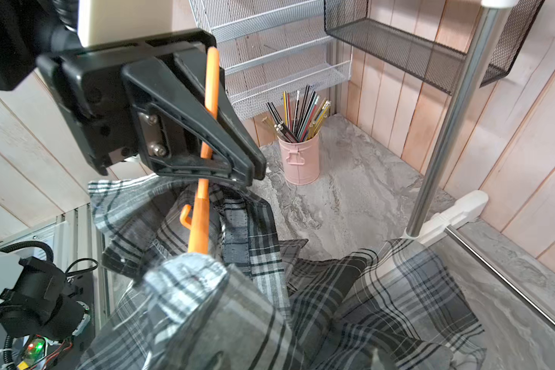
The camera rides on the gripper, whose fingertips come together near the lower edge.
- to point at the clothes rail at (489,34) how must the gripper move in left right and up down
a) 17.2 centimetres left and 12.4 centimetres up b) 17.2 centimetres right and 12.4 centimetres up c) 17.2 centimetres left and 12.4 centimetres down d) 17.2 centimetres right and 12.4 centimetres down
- b)
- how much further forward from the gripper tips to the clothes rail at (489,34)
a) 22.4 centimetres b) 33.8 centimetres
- a)
